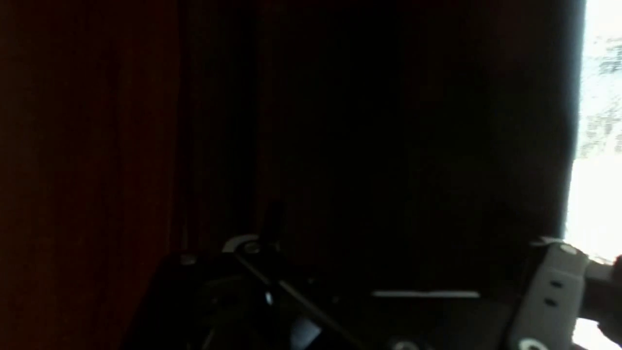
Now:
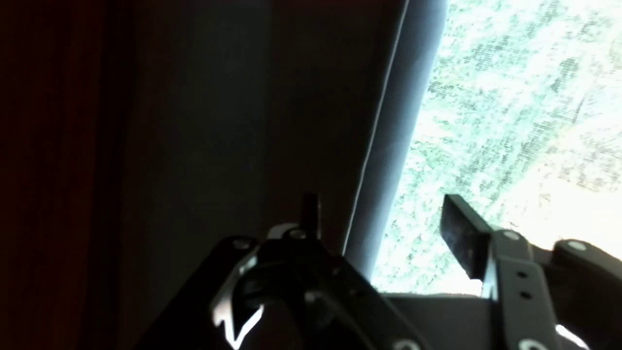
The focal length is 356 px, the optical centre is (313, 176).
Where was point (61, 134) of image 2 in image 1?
[122, 186]
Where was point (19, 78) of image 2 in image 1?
[79, 132]
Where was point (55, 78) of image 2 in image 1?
[112, 128]
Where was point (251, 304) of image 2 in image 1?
on the gripper
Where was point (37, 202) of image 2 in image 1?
[107, 262]
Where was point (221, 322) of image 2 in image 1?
on the gripper
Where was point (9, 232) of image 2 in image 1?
[84, 300]
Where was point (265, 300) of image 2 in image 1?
on the gripper
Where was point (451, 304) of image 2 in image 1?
on the gripper
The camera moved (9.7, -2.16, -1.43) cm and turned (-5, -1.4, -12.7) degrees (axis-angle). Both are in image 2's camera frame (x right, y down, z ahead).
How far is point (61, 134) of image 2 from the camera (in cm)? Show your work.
In image 1: (122, 186)
Lens distortion: small
Without the rotation = (122, 186) rotated by (5, 1.4, 12.7) degrees = (138, 114)
Shift in x = 138 - 61 = 77 px
Pixels from centre = 138 - 313 = -175 px
Depth = (focal length * move right - pixels from centre * move ahead) / shift = (356 * 9.7 - (-175) * (-1.43)) / 77 = (3453.2 - 250.25) / 77 = 3202.95 / 77 = 41.6 cm
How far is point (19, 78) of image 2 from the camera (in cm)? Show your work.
In image 1: (79, 132)
Lens distortion: small
Without the rotation = (79, 132) rotated by (5, 1.4, 12.7) degrees = (105, 51)
Shift in x = 105 - 19 = 86 px
Pixels from centre = 105 - 313 = -208 px
Depth = (focal length * move right - pixels from centre * move ahead) / shift = (356 * 9.7 - (-208) * (-1.43)) / 86 = (3453.2 - 297.44) / 86 = 3155.76 / 86 = 36.7 cm
